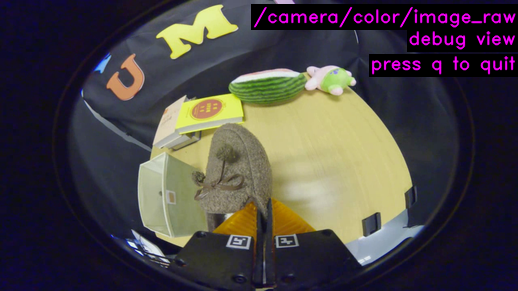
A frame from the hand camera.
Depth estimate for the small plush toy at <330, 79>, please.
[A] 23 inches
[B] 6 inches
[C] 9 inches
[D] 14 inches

D

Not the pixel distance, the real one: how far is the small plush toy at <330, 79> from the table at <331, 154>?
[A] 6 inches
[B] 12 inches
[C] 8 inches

B

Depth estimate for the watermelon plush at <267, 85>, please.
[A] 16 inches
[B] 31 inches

A

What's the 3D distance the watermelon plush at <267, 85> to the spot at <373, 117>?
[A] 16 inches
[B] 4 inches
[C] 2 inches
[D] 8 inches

A

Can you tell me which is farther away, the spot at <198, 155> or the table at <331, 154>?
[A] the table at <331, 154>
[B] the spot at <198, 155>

B

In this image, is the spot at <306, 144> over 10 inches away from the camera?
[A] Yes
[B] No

A

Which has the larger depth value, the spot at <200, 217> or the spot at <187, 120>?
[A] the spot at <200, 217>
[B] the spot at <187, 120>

B

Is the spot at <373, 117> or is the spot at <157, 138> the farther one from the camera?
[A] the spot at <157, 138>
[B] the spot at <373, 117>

A

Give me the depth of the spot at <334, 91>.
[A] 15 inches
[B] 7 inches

A

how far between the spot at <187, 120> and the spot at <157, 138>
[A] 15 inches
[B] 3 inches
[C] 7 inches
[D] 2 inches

C

